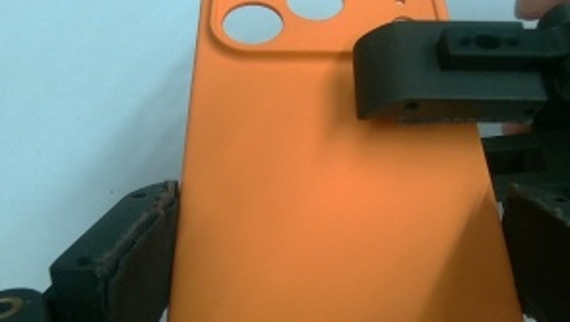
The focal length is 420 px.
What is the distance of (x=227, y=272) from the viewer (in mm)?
89

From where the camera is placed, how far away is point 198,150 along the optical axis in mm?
105

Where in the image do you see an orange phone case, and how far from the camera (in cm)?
[330, 210], 9.6 cm

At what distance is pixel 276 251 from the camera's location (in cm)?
9.1

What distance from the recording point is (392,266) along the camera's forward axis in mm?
90

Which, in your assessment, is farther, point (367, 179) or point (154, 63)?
point (154, 63)

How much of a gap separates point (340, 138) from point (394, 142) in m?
0.013

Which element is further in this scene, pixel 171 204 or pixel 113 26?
pixel 113 26

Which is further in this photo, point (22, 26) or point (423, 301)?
point (22, 26)

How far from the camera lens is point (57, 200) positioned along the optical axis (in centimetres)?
19.1

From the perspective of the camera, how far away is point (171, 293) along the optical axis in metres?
0.088

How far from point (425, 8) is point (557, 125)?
0.056 meters

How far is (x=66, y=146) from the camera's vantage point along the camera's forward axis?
0.669 ft

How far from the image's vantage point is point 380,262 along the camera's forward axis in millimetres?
90

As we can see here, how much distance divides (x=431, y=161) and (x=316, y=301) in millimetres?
44

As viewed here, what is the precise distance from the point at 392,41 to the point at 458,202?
40 millimetres

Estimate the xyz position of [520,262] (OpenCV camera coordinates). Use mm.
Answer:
(51, 22, 87)

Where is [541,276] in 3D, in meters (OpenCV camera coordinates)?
(0.051, 0.023, 0.080)
